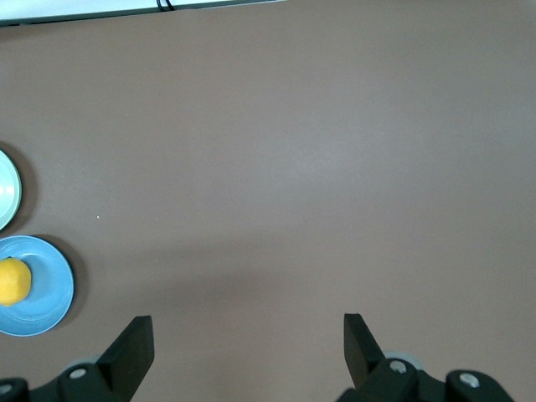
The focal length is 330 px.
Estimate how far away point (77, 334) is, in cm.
65.5
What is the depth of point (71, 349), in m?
0.656
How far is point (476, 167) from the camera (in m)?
0.629
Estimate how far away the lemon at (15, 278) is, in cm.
61.6
